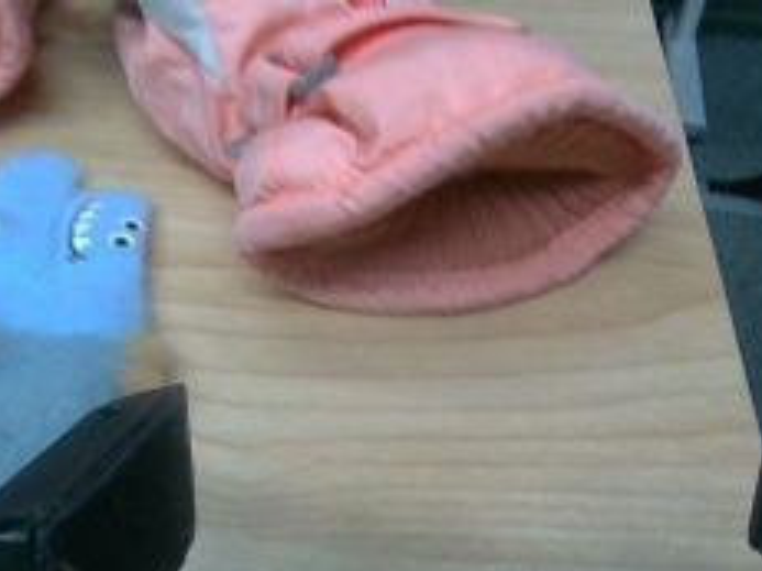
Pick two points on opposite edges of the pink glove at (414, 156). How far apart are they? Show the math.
Real size ≈ 12.2 cm
Edge pixels: (192, 156), (681, 156)
Apparent size = 681 - 192 = 489 px
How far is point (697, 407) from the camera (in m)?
0.151
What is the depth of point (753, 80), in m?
1.486
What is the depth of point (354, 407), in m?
0.149
